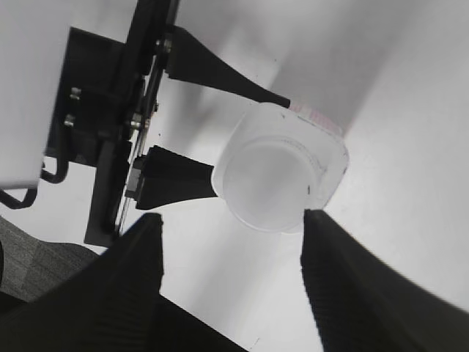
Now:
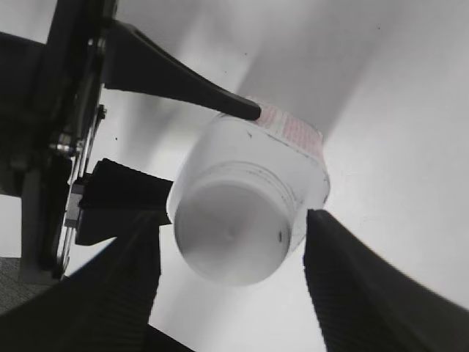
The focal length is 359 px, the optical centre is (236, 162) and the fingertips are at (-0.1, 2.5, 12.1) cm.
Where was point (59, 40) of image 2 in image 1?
[135, 41]
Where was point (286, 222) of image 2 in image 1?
[313, 181]
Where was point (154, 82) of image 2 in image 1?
[207, 74]
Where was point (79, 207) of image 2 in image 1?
[139, 178]
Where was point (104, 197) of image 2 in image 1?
[158, 172]
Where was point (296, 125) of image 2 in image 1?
[320, 116]
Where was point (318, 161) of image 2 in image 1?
[339, 139]
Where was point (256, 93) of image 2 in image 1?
[285, 92]
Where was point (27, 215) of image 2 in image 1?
[99, 182]
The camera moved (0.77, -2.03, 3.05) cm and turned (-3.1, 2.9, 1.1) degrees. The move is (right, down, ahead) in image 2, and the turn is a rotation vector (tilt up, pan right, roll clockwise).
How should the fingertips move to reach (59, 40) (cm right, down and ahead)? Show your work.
In image 1: (135, 41)
Lens distortion: small
Corrected for the turn = (135, 41) rotated by (3.1, -2.9, -1.1) degrees = (110, 19)
Disparity in x = 110 − 59 = 51 px
Pixels from centre = 110 − 236 = -126 px
Depth = (focal length × move right − pixels from centre × move ahead) ÷ disparity = (359 × 0.77 − (-126) × 3.05) ÷ 51 = (276.43 − (-384.3)) ÷ 51 = 660.73 ÷ 51 = 13.0 cm
Right of the camera = (x − centre x) × depth ÷ focal length = (59 − 236) × 13.0 ÷ 359 = -6.4 cm
Down from the camera = (y − centre y) × depth ÷ focal length = (40 − 162) × 13.0 ÷ 359 = -4.4 cm
Offset = (right, down, depth) − fingertips = (-6.4, -4.4, 13.0) − (-0.1, 2.5, 12.1) = (-6.3, -6.9, 0.9) cm
Between the fingers? no
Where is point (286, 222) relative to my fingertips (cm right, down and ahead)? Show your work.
In image 1: (313, 181)
Lens distortion: small
Corrected for the turn = (313, 181) rotated by (3.1, -2.9, -1.1) degrees = (294, 160)
Disparity in y = 160 − 222 = -62 px
Pixels from centre = 160 − 162 = -2 px
Depth = (focal length × move down − pixels from centre × move ahead) ÷ disparity = (359 × (-2.03) − (-2) × 3.05) ÷ (-62) = (-728.77 − (-6.1)) ÷ (-62) = -722.67 ÷ (-62) = 11.7 cm
Right of the camera = (x − centre x) × depth ÷ focal length = (286 − 236) × 11.7 ÷ 359 = 1.6 cm
Down from the camera = (y − centre y) × depth ÷ focal length = (222 − 162) × 11.7 ÷ 359 = 2.0 cm
Offset = (right, down, depth) − fingertips = (1.6, 2.0, 11.7) − (-0.1, 2.5, 12.1) = (1.7, -0.5, -0.4) cm
Between the fingers? yes
